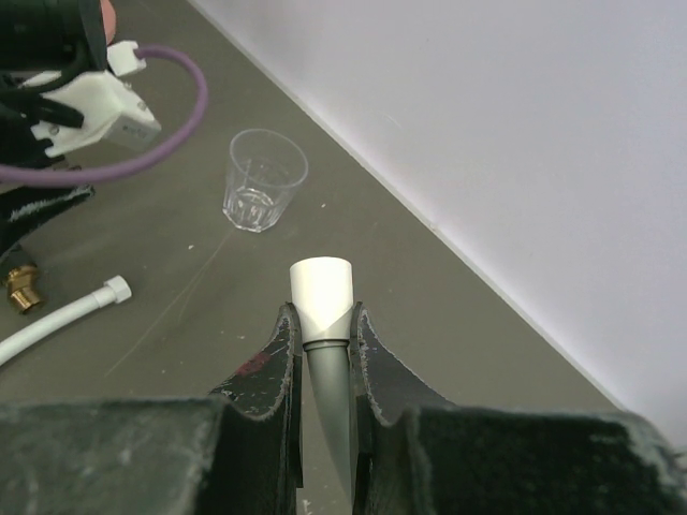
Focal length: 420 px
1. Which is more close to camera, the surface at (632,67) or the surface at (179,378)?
the surface at (179,378)
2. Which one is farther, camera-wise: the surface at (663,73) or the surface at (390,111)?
the surface at (390,111)
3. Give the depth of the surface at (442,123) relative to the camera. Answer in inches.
around 22.7 in
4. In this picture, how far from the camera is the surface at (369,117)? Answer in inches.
around 25.2 in
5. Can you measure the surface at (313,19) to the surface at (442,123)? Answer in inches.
around 9.8 in
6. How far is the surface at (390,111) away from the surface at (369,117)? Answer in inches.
around 1.5 in
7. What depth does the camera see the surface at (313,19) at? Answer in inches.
around 24.2 in
